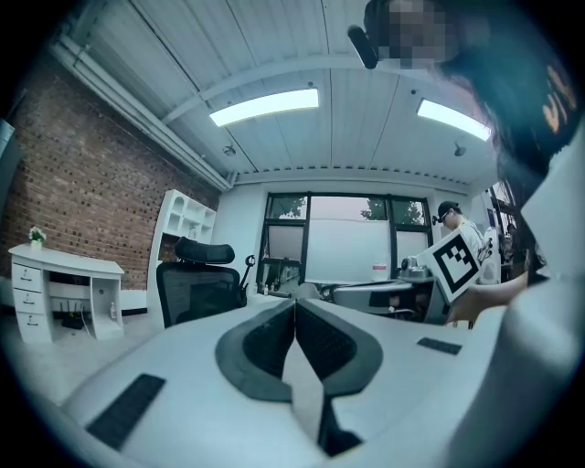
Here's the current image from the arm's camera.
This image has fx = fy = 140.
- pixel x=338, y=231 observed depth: 2603 millimeters
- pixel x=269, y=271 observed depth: 2724 millimeters
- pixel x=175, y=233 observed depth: 1679 millimeters
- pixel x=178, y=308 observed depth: 575 millimeters
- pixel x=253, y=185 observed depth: 2835 millimeters
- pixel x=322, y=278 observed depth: 2472 millimeters
